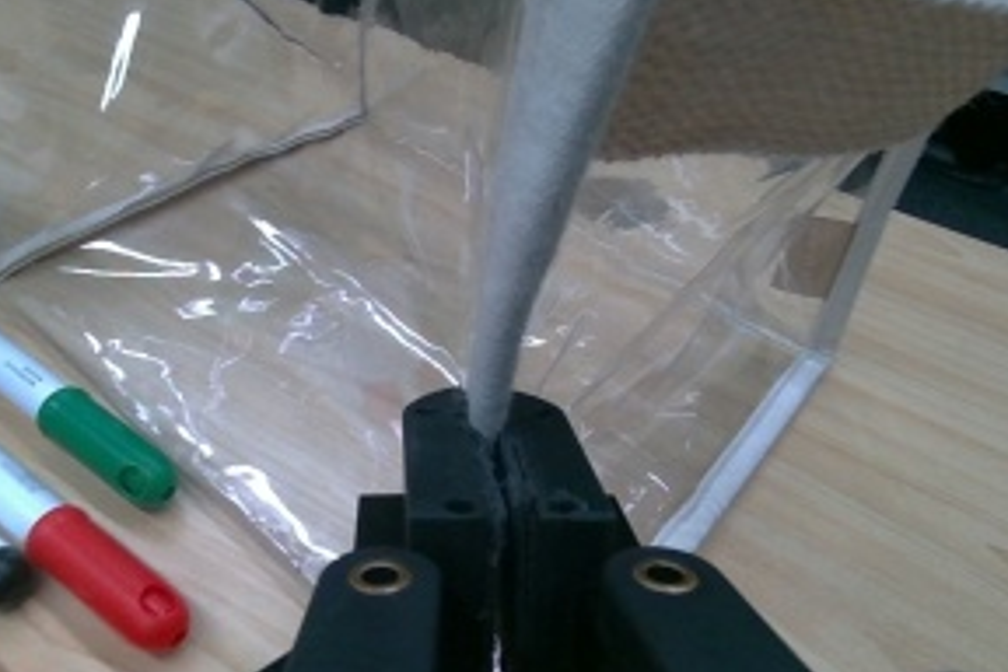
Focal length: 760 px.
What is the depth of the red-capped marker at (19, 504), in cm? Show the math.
Actual size ≈ 1.4 cm
Endpoints: (1, 527), (39, 481)
Apparent size = √((39 − 1)² + (527 − 481)²) = 60 px
Depth = focal length × actual size ÷ apparent size = 760 × 1.4 ÷ 60 = 17.7 cm
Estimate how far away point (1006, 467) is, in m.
0.25
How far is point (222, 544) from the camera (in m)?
0.21
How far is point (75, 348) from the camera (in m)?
0.26
